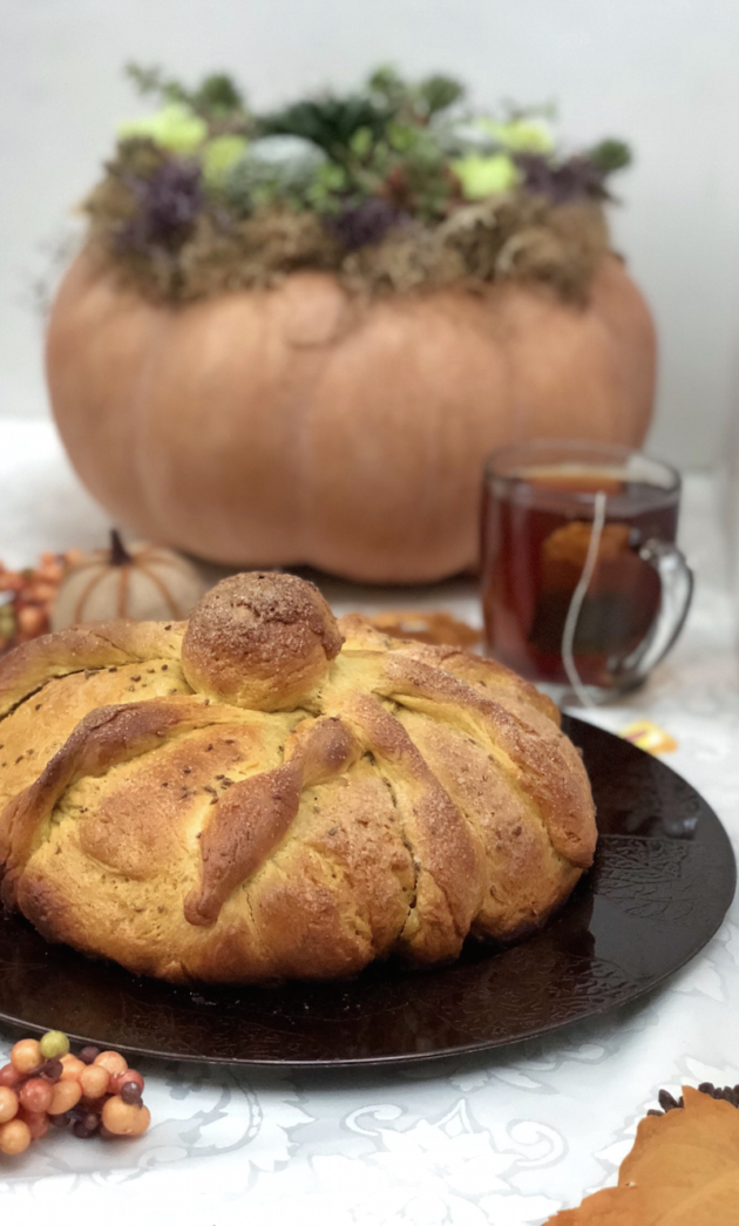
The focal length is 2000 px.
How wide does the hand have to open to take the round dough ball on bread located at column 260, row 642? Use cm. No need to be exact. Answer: 6 cm.
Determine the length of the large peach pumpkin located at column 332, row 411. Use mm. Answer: 309 mm.
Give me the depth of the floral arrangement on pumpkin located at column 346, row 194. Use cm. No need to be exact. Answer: 102 cm.
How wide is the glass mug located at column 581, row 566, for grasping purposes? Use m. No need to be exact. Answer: 0.12 m.
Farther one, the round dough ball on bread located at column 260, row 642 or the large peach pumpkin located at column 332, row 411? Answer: The large peach pumpkin.
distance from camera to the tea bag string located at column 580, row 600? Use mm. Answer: 931 mm.
